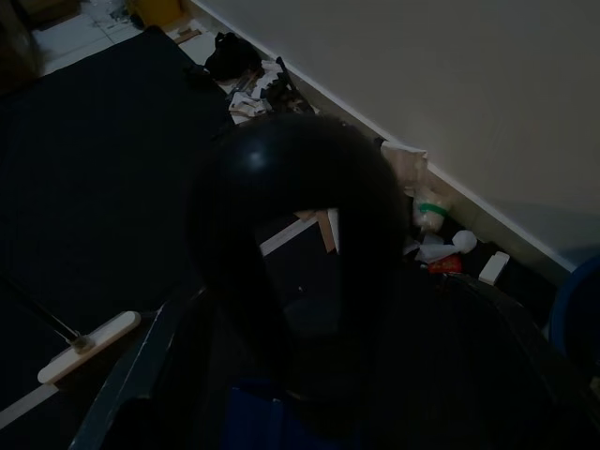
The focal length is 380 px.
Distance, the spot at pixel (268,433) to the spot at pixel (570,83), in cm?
Approximately 63.8 cm
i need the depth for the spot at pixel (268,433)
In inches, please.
Approximately 23.7 in
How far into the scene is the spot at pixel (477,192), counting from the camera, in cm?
Approximately 68.4 cm
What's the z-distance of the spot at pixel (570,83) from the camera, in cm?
Approximately 44.1 cm
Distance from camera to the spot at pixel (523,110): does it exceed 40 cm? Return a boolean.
True
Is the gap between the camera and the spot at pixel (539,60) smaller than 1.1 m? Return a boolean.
True
